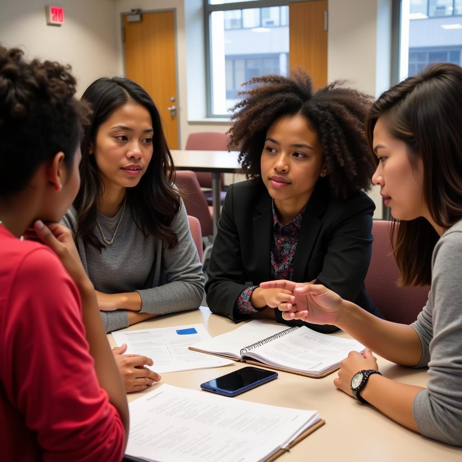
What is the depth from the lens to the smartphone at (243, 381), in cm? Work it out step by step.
Opposite edges: (200, 386), (278, 374)
Real size across the line of sight ≈ 18.0 cm
Size in pixels = √((278 − 200)² + (386 − 374)²) = 79 px
Focal length ≈ 570 px
Depth = focal length × real size ÷ size in pixels = 570 × 18.0 ÷ 79 = 129.9 cm
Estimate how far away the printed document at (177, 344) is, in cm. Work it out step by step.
Opposite edges: (112, 333), (233, 361)
Real size across the line of sight ≈ 34.0 cm
Size in pixels = √((233 − 112)² + (361 − 333)²) = 124 px
Depth = focal length × real size ÷ size in pixels = 570 × 34.0 ÷ 124 = 156.3 cm
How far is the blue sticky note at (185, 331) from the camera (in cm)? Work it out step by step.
Opposite edges: (176, 332), (196, 330)
Real size across the line of sight ≈ 6.0 cm
Size in pixels = √((196 − 176)² + (332 − 330)²) = 20 px
Depth = focal length × real size ÷ size in pixels = 570 × 6.0 ÷ 20 = 171.0 cm
